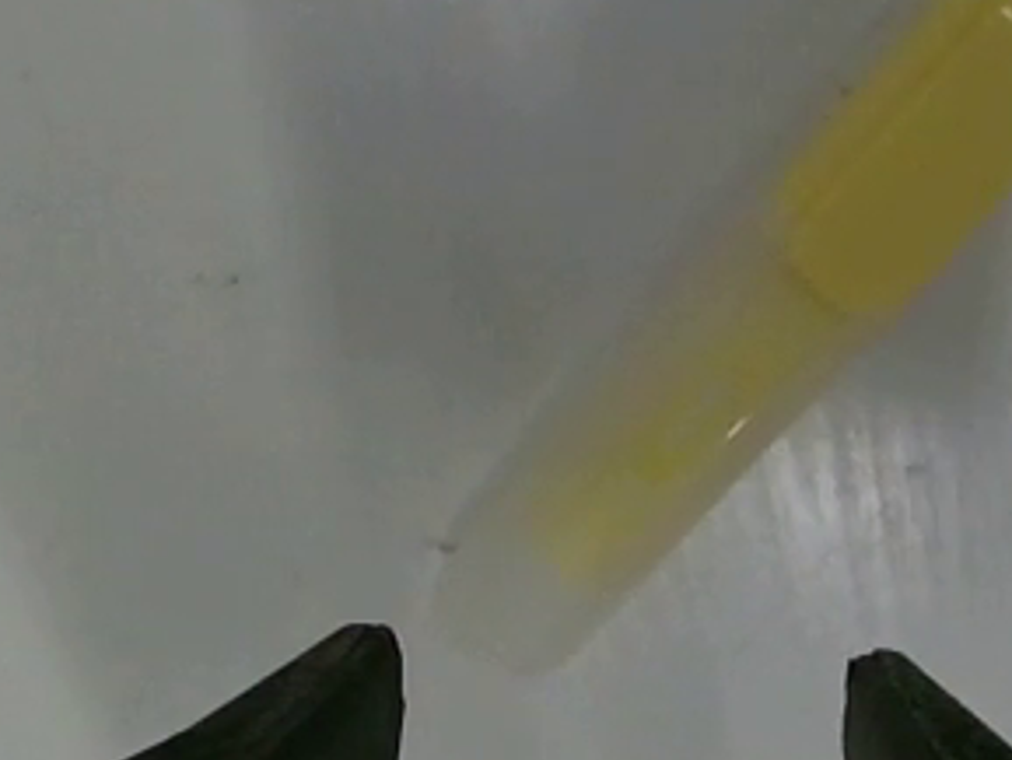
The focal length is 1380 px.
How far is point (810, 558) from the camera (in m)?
0.206
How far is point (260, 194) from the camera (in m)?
0.187
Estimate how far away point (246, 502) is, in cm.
20.7
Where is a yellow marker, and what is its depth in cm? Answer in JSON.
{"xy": [1010, 61], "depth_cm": 16.9}
